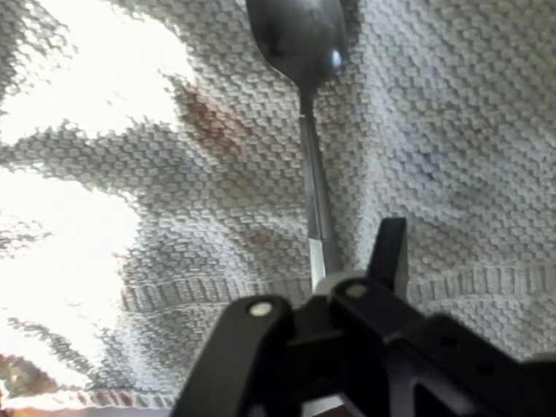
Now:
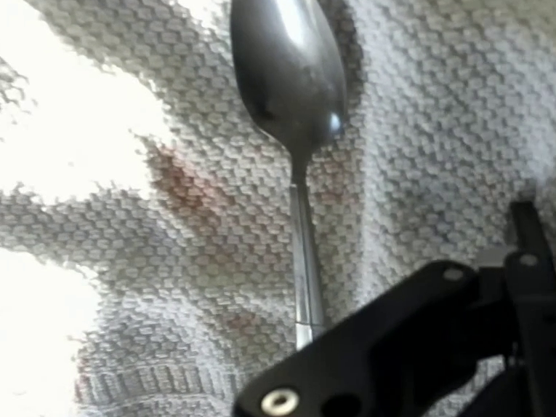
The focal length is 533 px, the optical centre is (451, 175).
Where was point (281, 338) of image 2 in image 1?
[296, 252]
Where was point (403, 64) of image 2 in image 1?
[396, 4]
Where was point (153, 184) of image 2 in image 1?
[181, 118]
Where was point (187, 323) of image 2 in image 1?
[215, 240]
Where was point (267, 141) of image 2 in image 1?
[278, 77]
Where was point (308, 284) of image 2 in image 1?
[318, 203]
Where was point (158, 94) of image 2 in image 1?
[182, 37]
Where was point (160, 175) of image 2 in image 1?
[187, 110]
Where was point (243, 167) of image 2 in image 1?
[258, 102]
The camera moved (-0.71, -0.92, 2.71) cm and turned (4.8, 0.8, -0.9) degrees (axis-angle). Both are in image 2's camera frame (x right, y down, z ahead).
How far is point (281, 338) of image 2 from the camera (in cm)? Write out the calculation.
Same point in image 1: (296, 252)
Lens distortion: small
Without the rotation = (296, 252) rotated by (-4.8, -0.8, 0.9) degrees = (284, 296)
Disparity in y = 296 − 338 = -42 px
Pixels from centre = 296 − 175 = 121 px
Depth = (focal length × move down − pixels from centre × move ahead) / disparity = (533 × (-0.92) − 121 × 2.71) / (-42) = (-490.36 − 327.91) / (-42) = -818.27 / (-42) = 19.5 cm
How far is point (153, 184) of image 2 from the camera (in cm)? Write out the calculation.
Same point in image 1: (181, 118)
Lens distortion: small
Without the rotation = (181, 118) rotated by (-4.8, -0.8, 0.9) degrees = (174, 158)
Disparity in y = 158 − 184 = -26 px
Pixels from centre = 158 − 175 = -17 px
Depth = (focal length × move down − pixels from centre × move ahead) / disparity = (533 × (-0.92) − (-17) × 2.71) / (-26) = (-490.36 − (-46.07)) / (-26) = -444.29 / (-26) = 17.1 cm
